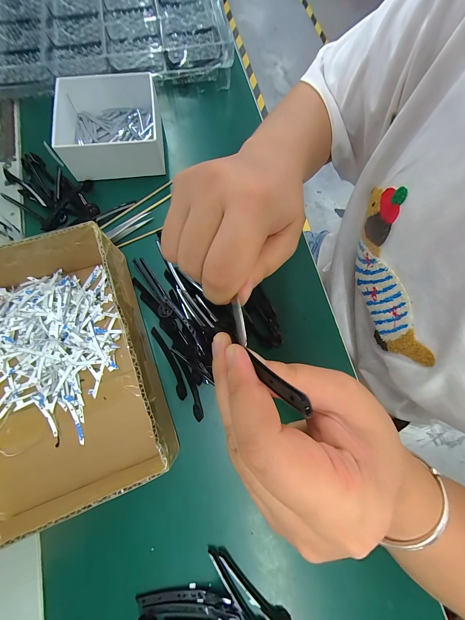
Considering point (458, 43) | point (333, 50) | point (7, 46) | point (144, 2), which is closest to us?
point (458, 43)

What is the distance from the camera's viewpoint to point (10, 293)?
8.90 inches

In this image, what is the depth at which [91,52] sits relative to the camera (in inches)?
11.87

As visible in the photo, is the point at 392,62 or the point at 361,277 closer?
the point at 392,62

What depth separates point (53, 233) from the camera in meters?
0.20

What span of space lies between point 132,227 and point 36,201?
0.354 ft

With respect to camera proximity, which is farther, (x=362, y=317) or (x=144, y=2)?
(x=144, y=2)

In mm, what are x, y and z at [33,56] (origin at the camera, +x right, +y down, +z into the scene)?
(-246, -313, 297)

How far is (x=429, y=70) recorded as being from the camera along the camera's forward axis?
0.551 ft

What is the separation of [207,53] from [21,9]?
0.26 m

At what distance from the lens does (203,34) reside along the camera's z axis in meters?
0.31

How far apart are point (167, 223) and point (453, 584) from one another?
0.966 ft

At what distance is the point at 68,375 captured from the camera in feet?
0.71

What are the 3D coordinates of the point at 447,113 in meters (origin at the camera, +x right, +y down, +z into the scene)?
(0.146, -0.134, 0.164)

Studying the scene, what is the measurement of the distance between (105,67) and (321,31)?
79.51 inches

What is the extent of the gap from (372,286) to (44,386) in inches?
13.19

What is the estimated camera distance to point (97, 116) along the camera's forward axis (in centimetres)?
29.5

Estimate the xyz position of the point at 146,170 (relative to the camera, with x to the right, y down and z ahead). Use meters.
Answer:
(-0.099, -0.161, 0.277)

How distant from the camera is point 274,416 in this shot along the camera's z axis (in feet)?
0.28

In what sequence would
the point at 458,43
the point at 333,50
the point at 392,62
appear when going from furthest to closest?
1. the point at 333,50
2. the point at 392,62
3. the point at 458,43

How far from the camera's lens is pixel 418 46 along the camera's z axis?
0.17 m

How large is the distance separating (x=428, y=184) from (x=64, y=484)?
14.71 inches

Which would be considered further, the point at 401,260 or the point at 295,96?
the point at 295,96
